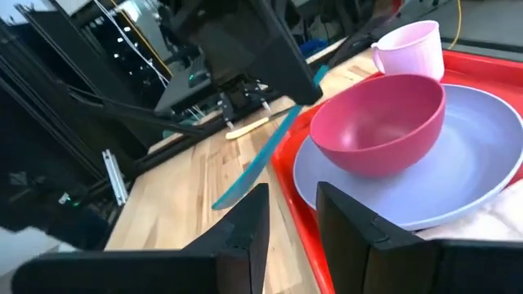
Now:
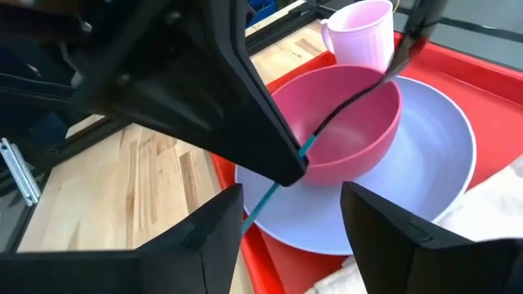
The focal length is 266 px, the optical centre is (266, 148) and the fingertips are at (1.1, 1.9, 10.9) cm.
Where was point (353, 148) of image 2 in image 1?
[391, 139]
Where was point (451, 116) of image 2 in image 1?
[502, 113]
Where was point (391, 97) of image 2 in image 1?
[433, 94]
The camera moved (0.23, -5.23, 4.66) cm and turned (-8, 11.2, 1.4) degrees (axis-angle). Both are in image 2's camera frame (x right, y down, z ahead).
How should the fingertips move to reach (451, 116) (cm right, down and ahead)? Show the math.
Same point in image 1: (502, 113)
Lens distortion: small
Corrected for the turn = (502, 113) rotated by (8, -11.2, -1.4) degrees = (426, 77)
Parallax in y = 77 − 116 = -39 px
Pixels from centre = 77 − 148 = -71 px
Depth = (focal length × move down − pixels from centre × move ahead) / parallax = (266 × (-5.23) − (-71) × 4.66) / (-39) = (-1391.18 − (-330.86)) / (-39) = -1060.32 / (-39) = 27.2 cm
Right of the camera ≈ 19.1 cm
Down from the camera ≈ -3.3 cm
From the fingertips = (right, down, depth) − fingertips = (19.1, -3.3, 27.2) − (1.1, 1.9, 10.9) = (18.0, -5.2, 16.3) cm
Is that point where the fingertips would close? no
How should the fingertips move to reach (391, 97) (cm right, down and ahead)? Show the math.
Same point in image 1: (433, 94)
Lens distortion: small
Corrected for the turn = (433, 94) rotated by (8, -11.2, -1.4) degrees = (371, 58)
Parallax in y = 58 − 97 = -39 px
Pixels from centre = 58 − 148 = -90 px
Depth = (focal length × move down − pixels from centre × move ahead) / parallax = (266 × (-5.23) − (-90) × 4.66) / (-39) = (-1391.18 − (-419.4)) / (-39) = -971.78 / (-39) = 24.9 cm
Right of the camera = (x − centre x) × depth / focal length = (391 − 266) × 24.9 / 266 = 11.7 cm
Down from the camera = (y − centre y) × depth / focal length = (97 − 148) × 24.9 / 266 = -4.8 cm
From the fingertips = (right, down, depth) − fingertips = (11.7, -4.8, 24.9) − (1.1, 1.9, 10.9) = (10.6, -6.7, 14.0) cm
Is that point where the fingertips would close? no
